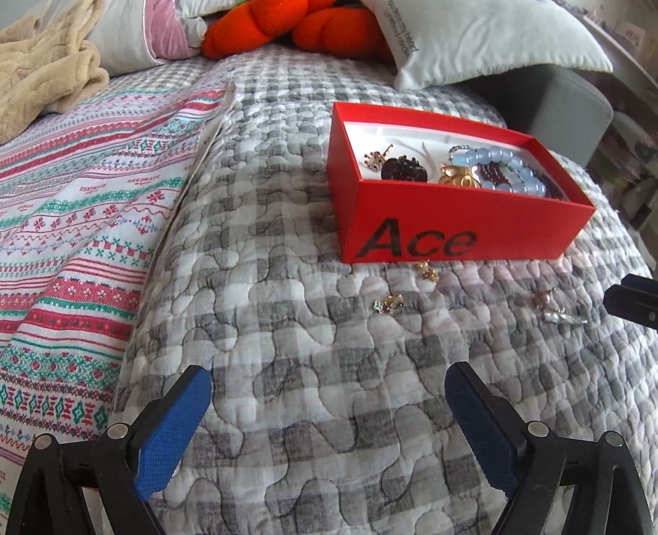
Query: depth check: pixel <122, 179> vs pixel <187, 391>, which is farther
Result: pixel <122, 179>
Query: Please tell me the depth of pixel <366, 128> as seen from the camera. Measure in centimetres. No need to be exact.
Result: 19 cm
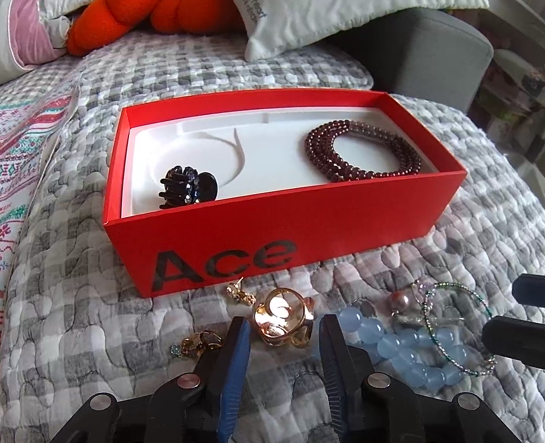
Query: depth check: pixel <74, 350> vs pixel <155, 167>, which is farther
Result: pixel <155, 167>
Query: Please tell me the depth of pixel <221, 194> as seen from the camera. Measure in centimetres. No need to be exact.
Result: 14 cm
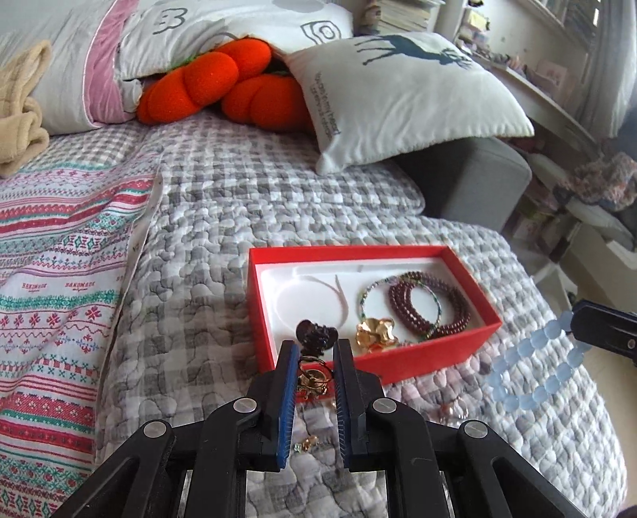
Query: depth check: pixel <262, 434> vs pixel <115, 311>, which is farther
Result: pixel <115, 311>
Query: Please tell me the depth of pixel <225, 416> as seen from the camera. Measure in centimetres. No need to be exact.
Result: 7 cm
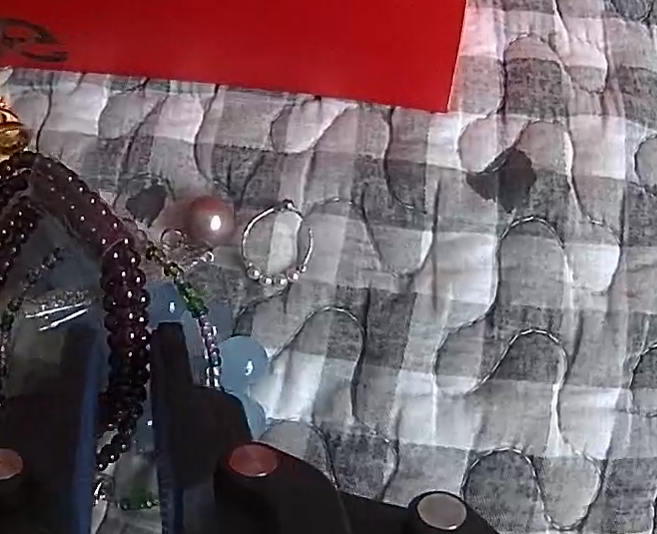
Query: Please tell me the depth of pixel <193, 181> as seen from the camera. Measure in centimetres. No need to be exact.
Result: 15 cm
